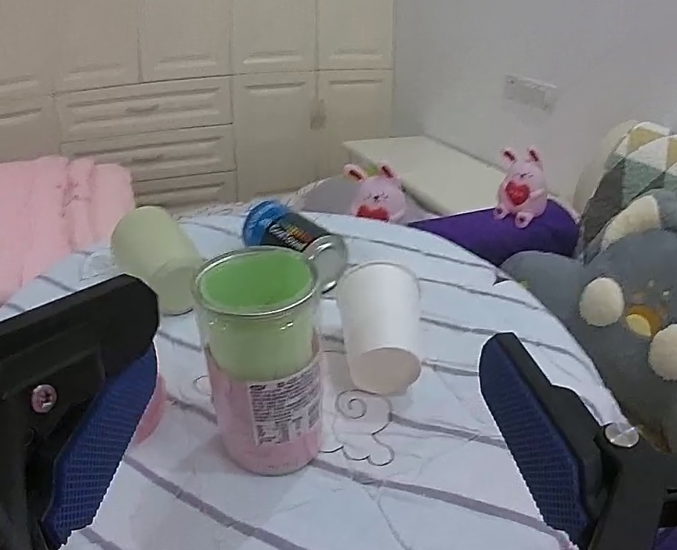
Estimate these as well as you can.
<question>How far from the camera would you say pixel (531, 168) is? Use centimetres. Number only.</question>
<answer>95.3</answer>
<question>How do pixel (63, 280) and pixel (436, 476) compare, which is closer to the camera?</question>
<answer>pixel (436, 476)</answer>
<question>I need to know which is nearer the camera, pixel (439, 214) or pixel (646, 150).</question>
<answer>pixel (646, 150)</answer>
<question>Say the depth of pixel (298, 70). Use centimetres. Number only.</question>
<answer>202.6</answer>
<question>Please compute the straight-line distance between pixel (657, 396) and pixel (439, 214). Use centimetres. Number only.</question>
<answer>82.5</answer>
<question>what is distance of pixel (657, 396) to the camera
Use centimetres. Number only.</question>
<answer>65.6</answer>
